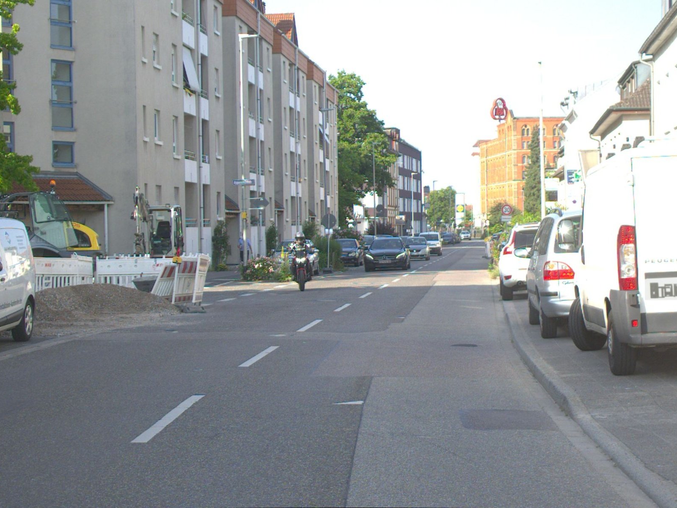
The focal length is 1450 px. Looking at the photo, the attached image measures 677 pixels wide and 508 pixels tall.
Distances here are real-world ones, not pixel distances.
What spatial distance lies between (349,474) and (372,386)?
5.19m

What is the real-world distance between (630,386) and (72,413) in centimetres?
510

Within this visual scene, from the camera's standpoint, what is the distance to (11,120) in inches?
1782

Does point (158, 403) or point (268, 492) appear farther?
point (158, 403)

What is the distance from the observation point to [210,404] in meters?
12.7

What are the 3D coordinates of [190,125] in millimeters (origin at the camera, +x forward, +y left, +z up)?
(57024, 5836, 5021)

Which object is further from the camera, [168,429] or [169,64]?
[169,64]

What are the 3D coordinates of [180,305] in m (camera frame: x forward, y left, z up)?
(28.37, 3.09, -1.00)

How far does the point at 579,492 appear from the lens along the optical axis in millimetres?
8690

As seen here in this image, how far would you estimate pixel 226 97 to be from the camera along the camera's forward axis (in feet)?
210

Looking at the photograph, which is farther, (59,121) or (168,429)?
(59,121)

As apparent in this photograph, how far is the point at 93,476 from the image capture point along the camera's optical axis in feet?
29.4

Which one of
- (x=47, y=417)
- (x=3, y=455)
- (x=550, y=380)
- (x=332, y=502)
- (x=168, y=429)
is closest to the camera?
(x=332, y=502)

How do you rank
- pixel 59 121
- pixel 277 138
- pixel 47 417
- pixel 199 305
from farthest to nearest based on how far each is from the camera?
pixel 277 138 > pixel 59 121 > pixel 199 305 > pixel 47 417

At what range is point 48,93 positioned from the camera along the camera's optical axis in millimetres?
48851

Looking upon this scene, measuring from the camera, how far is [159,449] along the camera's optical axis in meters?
10.1

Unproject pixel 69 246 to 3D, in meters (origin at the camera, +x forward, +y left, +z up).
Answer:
(35.43, 6.58, 0.18)

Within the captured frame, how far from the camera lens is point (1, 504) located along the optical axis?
8.07 m

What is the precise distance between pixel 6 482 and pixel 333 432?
3.05 meters

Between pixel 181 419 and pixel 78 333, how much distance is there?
10504mm

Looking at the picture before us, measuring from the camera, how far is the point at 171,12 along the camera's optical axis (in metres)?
53.5

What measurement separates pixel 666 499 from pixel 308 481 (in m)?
2.14

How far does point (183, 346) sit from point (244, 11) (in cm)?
5275
